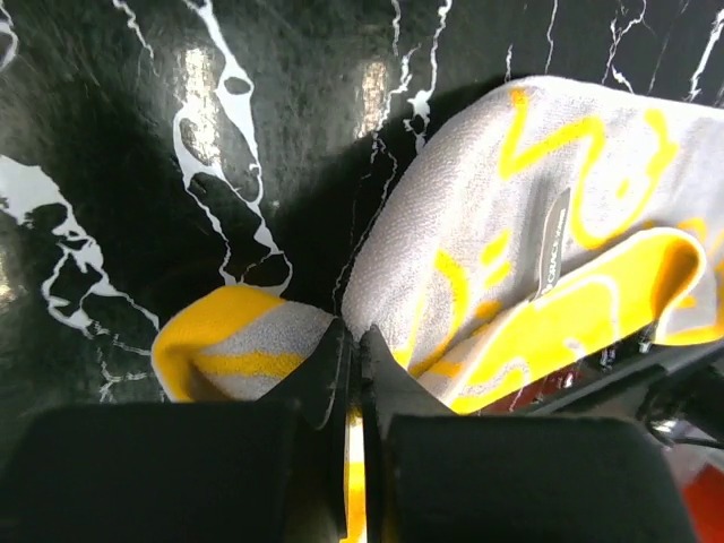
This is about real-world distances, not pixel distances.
Operator: How far apart, point to point, are point (324, 36) and point (601, 146)? Round it.
Robot: Somewhere around 6 in.
Operator: Where along the depth axis is point (502, 132), counting from the camera? Round it.
Robot: Around 7 in.
Operator: So how much further back is point (601, 146) than point (317, 249), then? Round it.
Robot: About 2 in further away.
